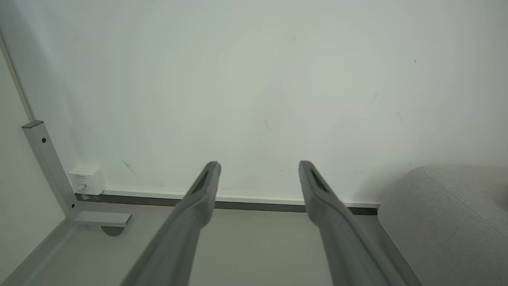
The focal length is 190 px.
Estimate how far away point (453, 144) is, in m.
0.672
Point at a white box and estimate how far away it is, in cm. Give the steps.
Pixel: (85, 175)
Edges: (87, 165), (87, 194)
Size in the image = 194 - 165 = 29 px
Physical size ≈ 10.3 cm
Distance from the camera = focal length · physical size / size in the image = 190 · 10.3 / 29 = 67.5 cm
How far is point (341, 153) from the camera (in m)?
0.679
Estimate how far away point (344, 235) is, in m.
0.064
